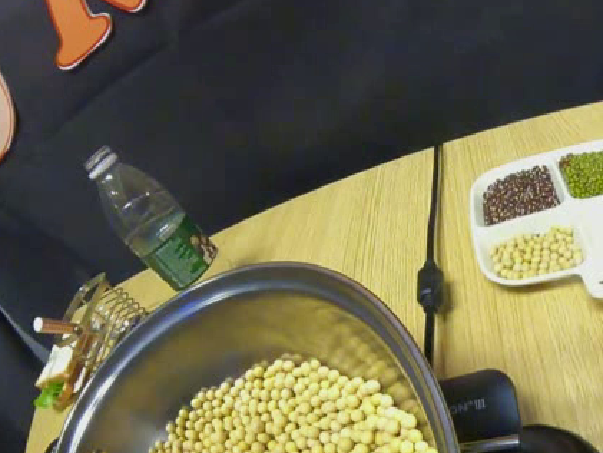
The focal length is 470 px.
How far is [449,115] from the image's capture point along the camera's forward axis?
56.0 centimetres

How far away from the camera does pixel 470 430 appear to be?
0.170 m

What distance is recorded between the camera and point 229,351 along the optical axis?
249mm

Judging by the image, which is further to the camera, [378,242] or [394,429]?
[378,242]

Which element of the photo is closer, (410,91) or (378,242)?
(378,242)

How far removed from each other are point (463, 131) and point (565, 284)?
1.173ft

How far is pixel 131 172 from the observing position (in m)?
0.410

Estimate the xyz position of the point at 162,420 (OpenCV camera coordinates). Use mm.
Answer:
(-94, 119, 258)

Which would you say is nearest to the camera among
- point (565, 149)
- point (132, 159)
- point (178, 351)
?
point (178, 351)

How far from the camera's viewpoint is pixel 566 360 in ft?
0.701

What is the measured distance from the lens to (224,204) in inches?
28.07

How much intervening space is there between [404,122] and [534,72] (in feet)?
0.565

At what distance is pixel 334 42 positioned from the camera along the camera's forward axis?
0.530 meters

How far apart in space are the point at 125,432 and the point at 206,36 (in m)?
0.490

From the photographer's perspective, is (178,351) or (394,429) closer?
(394,429)

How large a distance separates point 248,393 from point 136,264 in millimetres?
656

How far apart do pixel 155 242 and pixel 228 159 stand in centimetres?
26.7

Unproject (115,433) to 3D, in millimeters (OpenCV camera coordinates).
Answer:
(-128, 124, 250)

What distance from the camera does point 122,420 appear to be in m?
0.254

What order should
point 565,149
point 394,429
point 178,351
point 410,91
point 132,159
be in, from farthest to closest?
point 132,159
point 410,91
point 565,149
point 178,351
point 394,429

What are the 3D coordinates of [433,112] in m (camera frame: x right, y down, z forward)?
(0.150, -0.164, 0.562)

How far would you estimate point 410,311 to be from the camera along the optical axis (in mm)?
323

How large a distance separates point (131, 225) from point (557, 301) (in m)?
0.360
